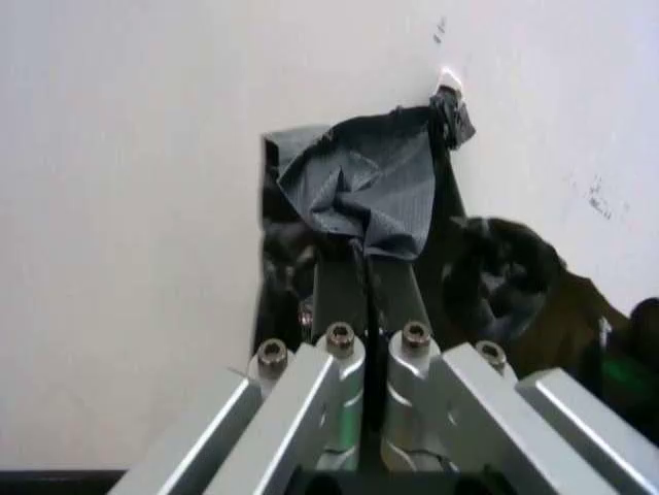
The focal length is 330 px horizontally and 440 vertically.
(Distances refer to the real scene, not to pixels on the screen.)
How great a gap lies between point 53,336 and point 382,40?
1.675 feet

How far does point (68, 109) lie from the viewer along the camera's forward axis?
0.349 metres

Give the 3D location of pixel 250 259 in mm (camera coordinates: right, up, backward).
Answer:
(-109, -9, -475)

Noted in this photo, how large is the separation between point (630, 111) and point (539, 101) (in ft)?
1.088

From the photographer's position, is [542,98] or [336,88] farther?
[542,98]

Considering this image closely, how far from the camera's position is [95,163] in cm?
37.0

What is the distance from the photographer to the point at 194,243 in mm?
437

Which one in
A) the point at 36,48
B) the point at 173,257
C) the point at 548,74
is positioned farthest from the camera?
the point at 548,74

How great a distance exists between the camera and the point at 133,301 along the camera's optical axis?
0.423 m

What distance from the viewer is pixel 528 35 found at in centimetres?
58.7

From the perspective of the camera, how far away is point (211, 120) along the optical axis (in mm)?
409

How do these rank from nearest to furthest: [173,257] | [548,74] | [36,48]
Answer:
[36,48] < [173,257] < [548,74]

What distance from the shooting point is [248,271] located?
479 millimetres

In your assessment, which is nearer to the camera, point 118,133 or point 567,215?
point 118,133

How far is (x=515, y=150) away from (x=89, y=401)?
765 mm

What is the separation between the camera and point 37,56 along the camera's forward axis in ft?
1.077

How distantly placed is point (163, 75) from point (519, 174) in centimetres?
64.3

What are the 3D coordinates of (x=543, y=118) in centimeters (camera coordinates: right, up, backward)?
(42.6, 19.6, -65.8)

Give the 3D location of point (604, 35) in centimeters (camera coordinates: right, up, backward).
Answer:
(55.7, 32.4, -67.0)

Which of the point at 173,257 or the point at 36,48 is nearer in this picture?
the point at 36,48

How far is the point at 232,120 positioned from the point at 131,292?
20.6 centimetres

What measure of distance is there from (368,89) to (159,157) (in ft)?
0.949

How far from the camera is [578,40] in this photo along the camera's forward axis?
64.1 centimetres
